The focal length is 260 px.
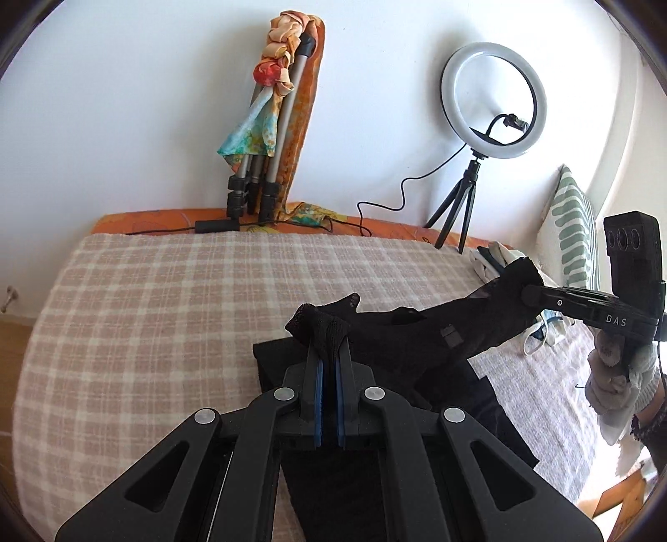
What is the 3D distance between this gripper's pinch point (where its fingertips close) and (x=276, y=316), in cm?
14.0

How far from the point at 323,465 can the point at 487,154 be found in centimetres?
56.0

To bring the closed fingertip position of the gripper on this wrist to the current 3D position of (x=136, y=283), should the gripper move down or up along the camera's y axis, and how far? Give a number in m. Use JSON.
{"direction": "up", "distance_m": 0.027}

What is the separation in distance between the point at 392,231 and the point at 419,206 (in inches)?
4.22

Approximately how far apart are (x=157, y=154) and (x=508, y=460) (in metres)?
0.475

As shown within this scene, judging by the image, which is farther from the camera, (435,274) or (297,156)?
(435,274)

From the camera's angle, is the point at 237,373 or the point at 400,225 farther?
the point at 400,225

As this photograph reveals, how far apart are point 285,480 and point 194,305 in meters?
0.187

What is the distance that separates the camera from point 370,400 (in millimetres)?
74

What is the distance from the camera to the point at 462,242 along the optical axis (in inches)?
20.08

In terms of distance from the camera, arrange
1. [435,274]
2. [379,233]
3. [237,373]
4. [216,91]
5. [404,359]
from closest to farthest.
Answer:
[404,359], [237,373], [216,91], [435,274], [379,233]

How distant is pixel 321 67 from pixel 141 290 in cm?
39.1

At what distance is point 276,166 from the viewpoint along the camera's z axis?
13.19 inches

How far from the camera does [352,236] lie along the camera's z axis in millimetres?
431

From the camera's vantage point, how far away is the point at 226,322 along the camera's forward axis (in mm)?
235

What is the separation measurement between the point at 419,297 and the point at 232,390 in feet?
0.885

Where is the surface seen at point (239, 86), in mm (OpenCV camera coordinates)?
(-130, -276, 280)

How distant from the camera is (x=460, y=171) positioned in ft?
1.636

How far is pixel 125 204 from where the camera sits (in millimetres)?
329

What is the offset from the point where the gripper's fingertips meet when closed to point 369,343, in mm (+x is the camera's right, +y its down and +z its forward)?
(23, 3, 10)

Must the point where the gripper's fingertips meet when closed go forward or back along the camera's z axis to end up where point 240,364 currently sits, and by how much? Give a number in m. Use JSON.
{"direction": "forward", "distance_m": 0.075}

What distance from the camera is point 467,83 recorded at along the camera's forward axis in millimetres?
347

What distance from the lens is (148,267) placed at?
0.845 ft

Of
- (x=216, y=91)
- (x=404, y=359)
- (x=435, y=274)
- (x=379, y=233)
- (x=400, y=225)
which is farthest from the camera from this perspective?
(x=400, y=225)

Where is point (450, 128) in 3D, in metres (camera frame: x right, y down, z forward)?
(0.247, -0.302, 0.417)

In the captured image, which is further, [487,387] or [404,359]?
[487,387]

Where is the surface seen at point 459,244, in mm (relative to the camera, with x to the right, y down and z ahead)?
(293, -73, 521)
